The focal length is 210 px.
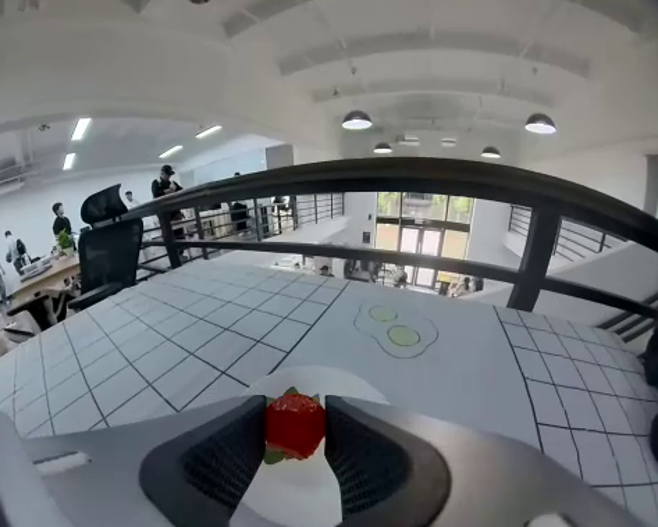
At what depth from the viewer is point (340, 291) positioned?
0.415m

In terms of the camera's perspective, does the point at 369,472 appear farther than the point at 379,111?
No

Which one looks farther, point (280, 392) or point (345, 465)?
point (280, 392)

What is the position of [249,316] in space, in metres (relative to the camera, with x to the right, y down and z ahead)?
(-0.131, 0.087, 0.324)

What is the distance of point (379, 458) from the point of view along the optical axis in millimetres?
59

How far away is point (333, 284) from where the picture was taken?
17.44 inches

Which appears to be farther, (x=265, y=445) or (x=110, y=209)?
(x=110, y=209)

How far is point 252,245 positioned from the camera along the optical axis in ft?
2.329

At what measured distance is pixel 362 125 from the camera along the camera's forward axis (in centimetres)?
338.4

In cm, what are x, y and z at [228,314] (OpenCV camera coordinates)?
(-17.1, 8.7, 32.5)

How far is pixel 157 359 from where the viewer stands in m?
0.210

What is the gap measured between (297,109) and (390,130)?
7.824ft

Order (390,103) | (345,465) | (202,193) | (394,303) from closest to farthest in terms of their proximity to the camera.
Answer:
(345,465) < (394,303) < (202,193) < (390,103)

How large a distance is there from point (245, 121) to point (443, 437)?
4142 millimetres

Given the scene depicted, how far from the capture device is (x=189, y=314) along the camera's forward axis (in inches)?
12.60

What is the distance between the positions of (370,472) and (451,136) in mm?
6305

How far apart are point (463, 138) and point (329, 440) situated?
20.834 ft

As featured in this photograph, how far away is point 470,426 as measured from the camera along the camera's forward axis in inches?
5.74

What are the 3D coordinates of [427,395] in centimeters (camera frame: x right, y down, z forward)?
(10.6, 13.1, 18.5)

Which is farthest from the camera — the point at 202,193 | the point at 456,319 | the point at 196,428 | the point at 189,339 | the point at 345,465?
the point at 202,193

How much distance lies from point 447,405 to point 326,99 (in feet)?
19.722

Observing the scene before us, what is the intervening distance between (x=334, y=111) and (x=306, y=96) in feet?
3.020

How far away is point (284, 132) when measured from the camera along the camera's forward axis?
403.4 cm
